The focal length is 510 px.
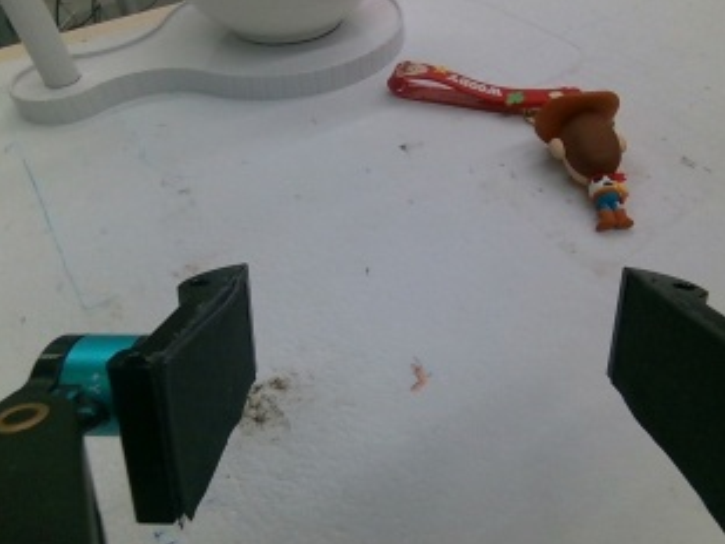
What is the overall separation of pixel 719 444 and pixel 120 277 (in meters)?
0.21

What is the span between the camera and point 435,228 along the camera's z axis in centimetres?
23.4

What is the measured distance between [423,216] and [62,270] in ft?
0.53

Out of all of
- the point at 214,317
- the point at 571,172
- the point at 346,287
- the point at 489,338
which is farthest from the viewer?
the point at 571,172

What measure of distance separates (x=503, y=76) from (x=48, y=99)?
0.28 m

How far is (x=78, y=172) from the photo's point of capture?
27.6 centimetres

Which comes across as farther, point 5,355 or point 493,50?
point 493,50

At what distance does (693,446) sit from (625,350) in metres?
0.02

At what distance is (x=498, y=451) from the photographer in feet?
0.53

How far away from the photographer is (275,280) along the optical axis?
21.6 centimetres

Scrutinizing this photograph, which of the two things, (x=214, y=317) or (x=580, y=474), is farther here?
(x=580, y=474)

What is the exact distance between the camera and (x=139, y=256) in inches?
9.01

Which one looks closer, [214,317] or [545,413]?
[214,317]

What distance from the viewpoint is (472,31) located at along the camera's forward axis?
390mm

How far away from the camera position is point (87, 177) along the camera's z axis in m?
0.27

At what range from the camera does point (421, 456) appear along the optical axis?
16.0cm

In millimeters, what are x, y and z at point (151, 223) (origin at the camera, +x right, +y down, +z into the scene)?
(-100, -23, 245)

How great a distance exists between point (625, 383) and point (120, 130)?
30.2 cm

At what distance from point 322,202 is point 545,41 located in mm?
245

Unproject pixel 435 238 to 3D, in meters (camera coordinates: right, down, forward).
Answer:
(0.033, -0.015, 0.230)

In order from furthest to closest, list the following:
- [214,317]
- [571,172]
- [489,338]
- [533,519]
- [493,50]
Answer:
1. [493,50]
2. [571,172]
3. [489,338]
4. [533,519]
5. [214,317]

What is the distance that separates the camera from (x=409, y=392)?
17.6cm

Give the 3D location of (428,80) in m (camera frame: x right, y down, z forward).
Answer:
(0.040, -0.115, 0.304)
